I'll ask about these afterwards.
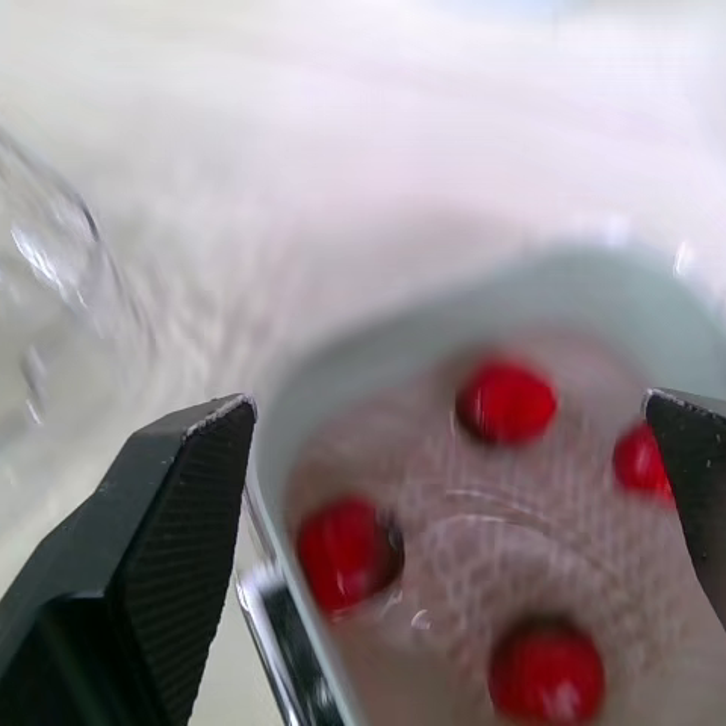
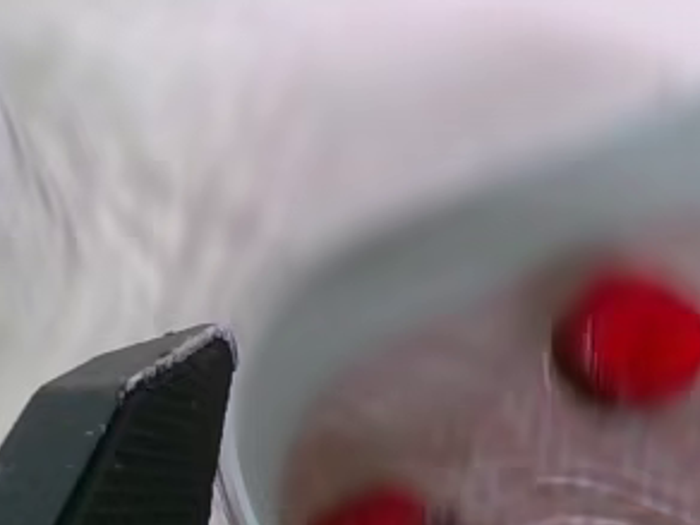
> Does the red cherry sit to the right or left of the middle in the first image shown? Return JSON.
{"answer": "right"}
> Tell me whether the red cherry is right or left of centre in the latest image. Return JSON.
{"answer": "right"}
